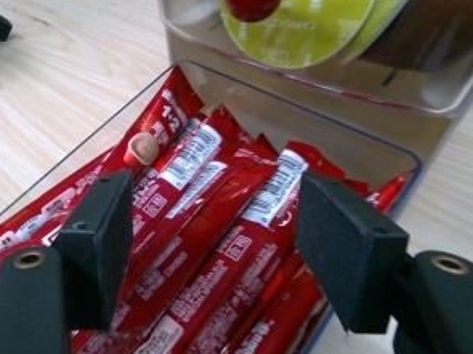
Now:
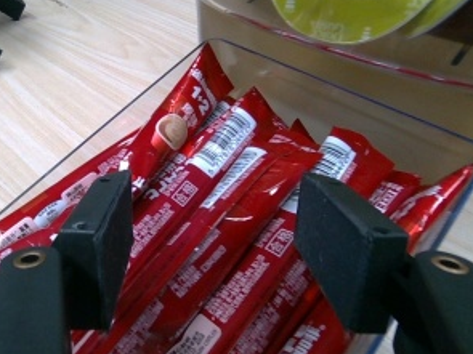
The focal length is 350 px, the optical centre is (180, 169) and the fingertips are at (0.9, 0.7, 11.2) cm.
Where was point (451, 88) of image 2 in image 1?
[388, 109]
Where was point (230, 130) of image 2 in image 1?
[197, 146]
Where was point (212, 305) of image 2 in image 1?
[176, 306]
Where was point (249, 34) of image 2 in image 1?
[214, 57]
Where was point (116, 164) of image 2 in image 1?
[92, 180]
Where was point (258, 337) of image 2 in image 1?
[217, 334]
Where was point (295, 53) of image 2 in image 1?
[255, 75]
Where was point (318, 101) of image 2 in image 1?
[277, 118]
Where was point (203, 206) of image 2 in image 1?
[167, 217]
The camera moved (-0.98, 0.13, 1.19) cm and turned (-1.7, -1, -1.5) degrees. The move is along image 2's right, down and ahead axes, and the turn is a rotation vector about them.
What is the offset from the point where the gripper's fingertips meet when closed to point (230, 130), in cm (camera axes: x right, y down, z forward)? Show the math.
In image 1: (197, 146)
Lens distortion: small
Corrected for the turn = (197, 146) rotated by (1.7, 1, 1.5) degrees = (204, 136)
Disparity in x = 204 − 230 = -26 px
Pixels from centre = 204 − 180 = 24 px
Depth = (focal length × move right − pixels from centre × move ahead) / disparity = (350 × (-0.98) − 24 × 1.19) / (-26) = (-343 − 28.56) / (-26) = -371.56 / (-26) = 14.3 cm
Right of the camera = (x − centre x) × depth / focal length = (230 − 180) × 14.3 / 350 = 2.0 cm
Down from the camera = (y − centre y) × depth / focal length = (130 − 169) × 14.3 / 350 = -1.6 cm
From the fingertips = (right, down, depth) − fingertips = (2.0, -1.6, 14.3) − (0.9, 0.7, 11.2) = (1.1, -2.3, 3.1) cm
Would closing now pinch that exact spot? no
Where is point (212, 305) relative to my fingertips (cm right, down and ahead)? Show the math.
In image 1: (176, 306)
Lens distortion: small
Corrected for the turn = (176, 306) rotated by (1.7, 1, 1.5) degrees = (179, 294)
Disparity in x = 179 − 212 = -33 px
Pixels from centre = 179 − 180 = -1 px
Depth = (focal length × move right − pixels from centre × move ahead) / disparity = (350 × (-0.98) − (-1) × 1.19) / (-33) = (-343 − (-1.19)) / (-33) = -341.81 / (-33) = 10.4 cm
Right of the camera = (x − centre x) × depth / focal length = (212 − 180) × 10.4 / 350 = 1.0 cm
Down from the camera = (y − centre y) × depth / focal length = (305 − 169) × 10.4 / 350 = 4.0 cm
From the fingertips = (right, down, depth) − fingertips = (1.0, 4.0, 10.4) − (0.9, 0.7, 11.2) = (0.1, 3.3, -0.8) cm
Would closing now pinch that exact spot? no
